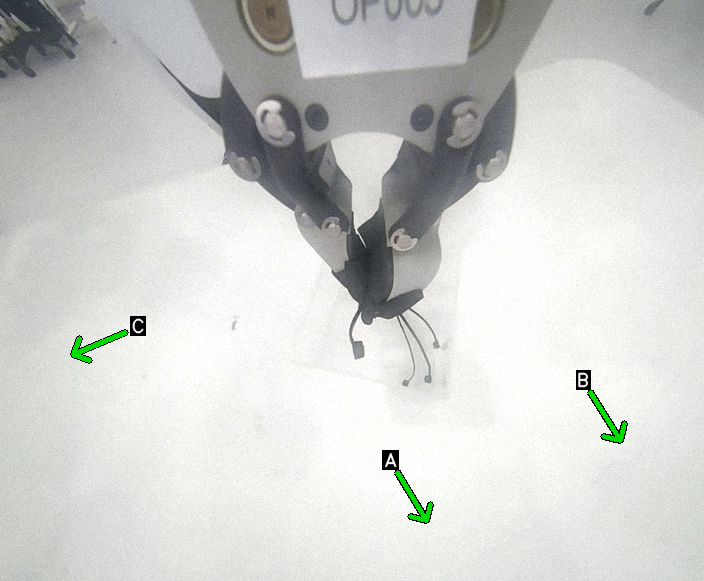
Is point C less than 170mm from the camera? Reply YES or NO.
NO.
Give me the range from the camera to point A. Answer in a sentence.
It's 142mm away.
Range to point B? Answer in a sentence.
The depth is 147mm.
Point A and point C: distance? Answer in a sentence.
My estimate is 305mm.
